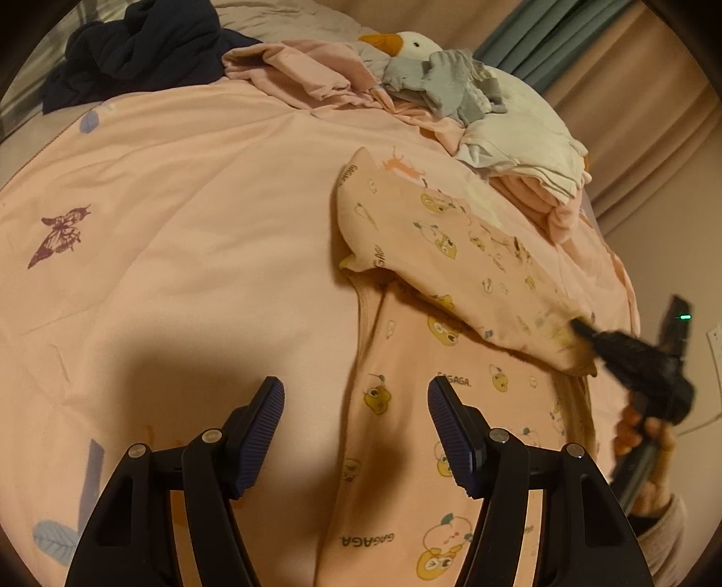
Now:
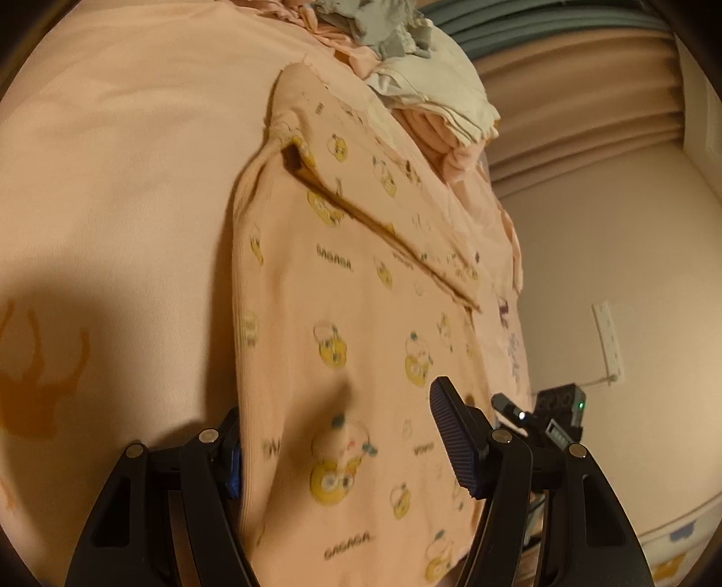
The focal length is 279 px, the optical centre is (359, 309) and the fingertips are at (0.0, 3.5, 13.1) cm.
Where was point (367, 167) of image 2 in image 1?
[474, 264]
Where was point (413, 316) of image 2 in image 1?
[527, 411]
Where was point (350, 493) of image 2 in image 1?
[448, 570]
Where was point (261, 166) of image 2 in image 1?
[381, 303]
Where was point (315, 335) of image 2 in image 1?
[435, 454]
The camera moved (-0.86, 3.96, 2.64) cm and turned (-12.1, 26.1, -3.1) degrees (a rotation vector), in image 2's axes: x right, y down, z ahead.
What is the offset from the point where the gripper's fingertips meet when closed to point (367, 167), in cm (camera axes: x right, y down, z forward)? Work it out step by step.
Match in image 1: (474, 264)
Lens distortion: too large to triangulate
Depth by eye: about 23.9 cm
Right of the camera: about 0.8 cm
Down from the camera: about -13.5 cm
Offset = (right, down, depth) - fingertips = (0.8, -13.5, 23.9) - (0.0, 3.5, 13.1) = (0.8, -17.0, 10.8) cm
Would the fingertips close on that exact spot? no
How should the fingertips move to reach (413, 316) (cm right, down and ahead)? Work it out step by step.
Match in image 1: (527, 411)
Lens distortion: too large to triangulate
Depth by eye: about 23.0 cm
Right of the camera = (x - centre x) * depth / focal length = (413 - 359) * 23.0 / 279 = 4.5 cm
Down from the camera = (y - centre y) * depth / focal length = (316 - 309) * 23.0 / 279 = 0.6 cm
Offset = (right, down, depth) - fingertips = (4.5, 0.6, 23.0) - (0.0, 3.5, 13.1) = (4.5, -2.9, 9.9) cm
Would the fingertips close on that exact spot? no
